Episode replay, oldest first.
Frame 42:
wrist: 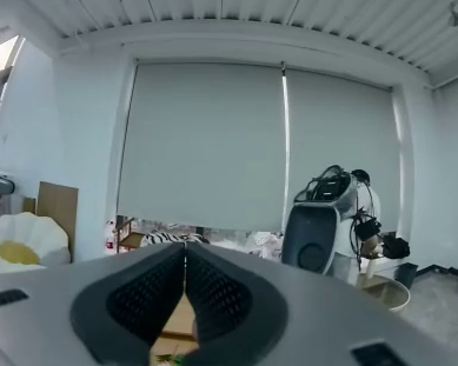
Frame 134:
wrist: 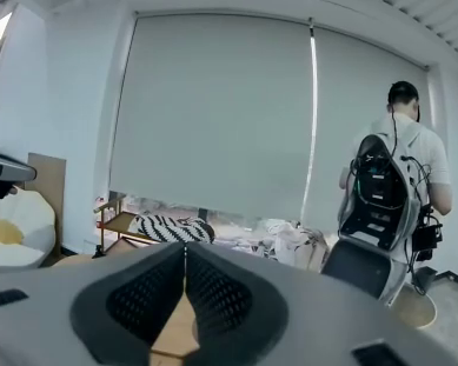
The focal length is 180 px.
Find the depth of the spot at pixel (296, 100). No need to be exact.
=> 1.4 m
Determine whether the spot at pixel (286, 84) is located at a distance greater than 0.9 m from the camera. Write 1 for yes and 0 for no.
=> 1
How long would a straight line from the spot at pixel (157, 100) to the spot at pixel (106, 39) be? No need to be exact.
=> 0.8 m
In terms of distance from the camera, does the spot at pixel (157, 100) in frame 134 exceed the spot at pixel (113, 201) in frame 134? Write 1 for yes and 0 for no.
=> 1
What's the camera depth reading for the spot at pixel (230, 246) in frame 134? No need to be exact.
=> 1.5 m
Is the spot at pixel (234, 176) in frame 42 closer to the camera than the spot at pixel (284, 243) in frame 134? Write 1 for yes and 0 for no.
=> 0
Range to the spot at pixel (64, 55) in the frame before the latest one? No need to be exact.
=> 1.2 m
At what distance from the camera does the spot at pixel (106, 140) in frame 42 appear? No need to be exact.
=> 1.4 m
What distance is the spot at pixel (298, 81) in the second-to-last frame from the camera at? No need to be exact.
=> 1.8 m
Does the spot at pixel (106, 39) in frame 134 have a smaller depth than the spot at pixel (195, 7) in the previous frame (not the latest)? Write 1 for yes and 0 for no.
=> 1
